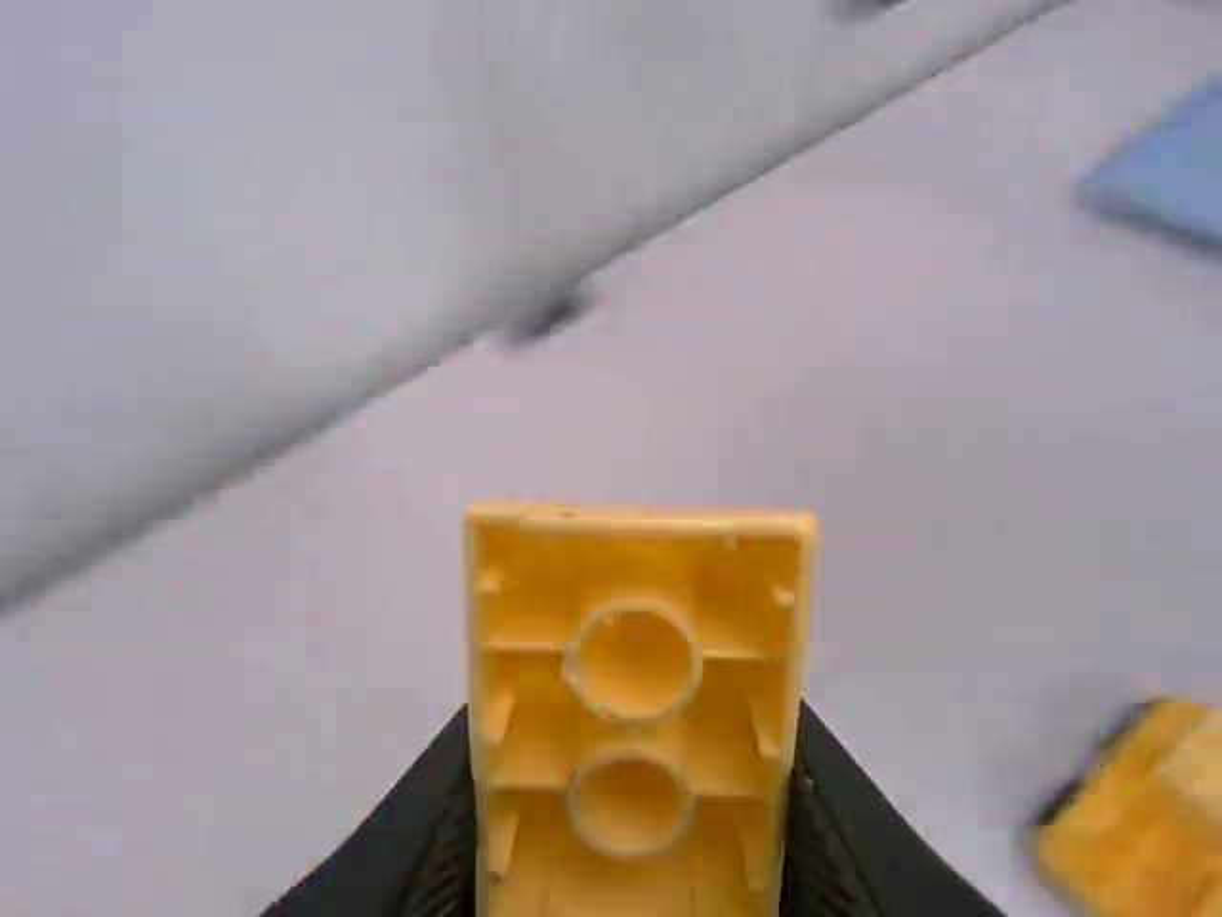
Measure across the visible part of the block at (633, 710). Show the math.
True size ≈ 3.3 cm
Endpoints: (470, 710), (797, 710)
Size in pixels = 797 − 470 = 327 px
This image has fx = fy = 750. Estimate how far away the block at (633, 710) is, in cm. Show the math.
Distance = focal length × true size ÷ size in pixels = 750 × 3.3 ÷ 327 = 7.6 cm
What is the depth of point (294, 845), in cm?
30.6
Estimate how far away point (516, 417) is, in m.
0.466
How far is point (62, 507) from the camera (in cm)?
38.4
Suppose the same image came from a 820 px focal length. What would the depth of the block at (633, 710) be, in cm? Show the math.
Distance = focal length × true size ÷ size in pixels = 820 × 3.3 ÷ 327 = 8.3 cm
